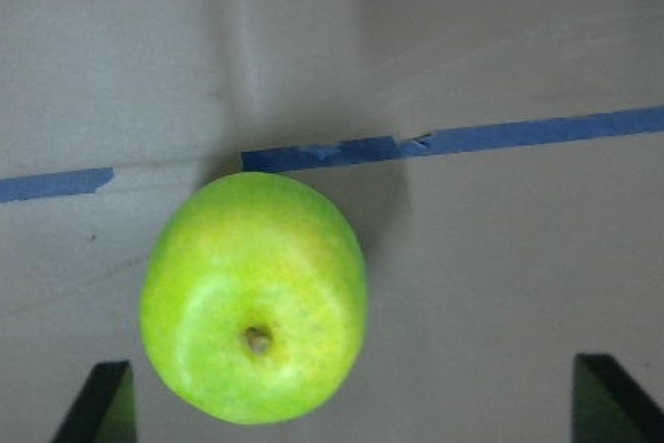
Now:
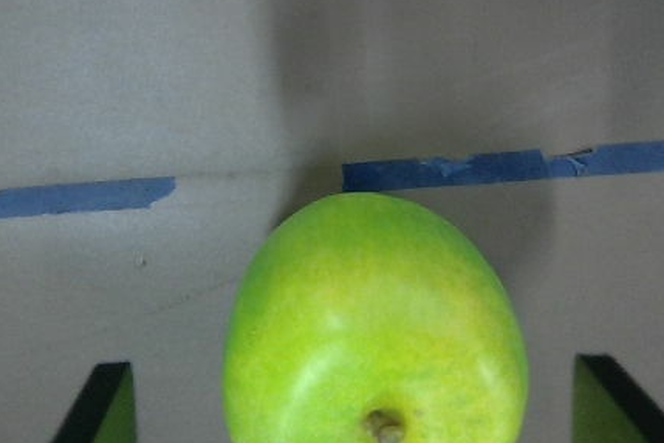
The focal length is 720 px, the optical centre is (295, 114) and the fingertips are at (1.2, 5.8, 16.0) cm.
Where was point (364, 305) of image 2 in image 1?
[231, 245]
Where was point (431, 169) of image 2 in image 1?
[309, 154]
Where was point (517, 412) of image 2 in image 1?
[352, 323]
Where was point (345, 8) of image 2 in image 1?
[233, 32]
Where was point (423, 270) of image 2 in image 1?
[275, 218]
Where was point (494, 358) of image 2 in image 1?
[327, 280]
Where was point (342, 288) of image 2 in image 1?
[216, 234]
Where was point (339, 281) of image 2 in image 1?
[215, 228]
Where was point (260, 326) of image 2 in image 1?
[161, 265]
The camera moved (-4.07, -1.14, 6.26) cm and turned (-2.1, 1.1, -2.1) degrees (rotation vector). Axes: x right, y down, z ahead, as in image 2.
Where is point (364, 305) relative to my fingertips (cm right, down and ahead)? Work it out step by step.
Same point in image 1: (231, 245)
Lens distortion: small
Corrected for the turn = (231, 245) rotated by (2.1, -1.1, 2.1) degrees = (213, 215)
Parallax in x = 213 - 364 = -151 px
Pixels from centre = 213 - 295 = -82 px
Depth = (focal length * move right - pixels from centre * move ahead) / parallax = (720 * (-4.07) - (-82) * 6.26) / (-151) = (-2930.4 - (-513.32)) / (-151) = -2417.08 / (-151) = 16.0 cm
Right of the camera = (x - centre x) * depth / focal length = (364 - 295) * 16.0 / 720 = 1.5 cm
Down from the camera = (y - centre y) * depth / focal length = (305 - 114) * 16.0 / 720 = 4.2 cm
Offset = (right, down, depth) - fingertips = (1.5, 4.2, 16.0) - (1.2, 5.8, 16.0) = (0.3, -1.6, 0.0) cm
Between the fingers? maybe
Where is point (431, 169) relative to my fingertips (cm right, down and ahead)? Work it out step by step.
Same point in image 1: (309, 154)
Lens distortion: small
Corrected for the turn = (309, 154) rotated by (2.1, -1.1, 2.1) degrees = (294, 128)
Parallax in x = 294 - 431 = -137 px
Pixels from centre = 294 - 295 = -1 px
Depth = (focal length * move right - pixels from centre * move ahead) / parallax = (720 * (-4.07) - (-1) * 6.26) / (-137) = (-2930.4 - (-6.26)) / (-137) = -2924.14 / (-137) = 21.3 cm
Right of the camera = (x - centre x) * depth / focal length = (431 - 295) * 21.3 / 720 = 4.0 cm
Down from the camera = (y - centre y) * depth / focal length = (169 - 114) * 21.3 / 720 = 1.6 cm
Offset = (right, down, depth) - fingertips = (4.0, 1.6, 21.3) - (1.2, 5.8, 16.0) = (2.8, -4.2, 5.3) cm
Between the fingers? no
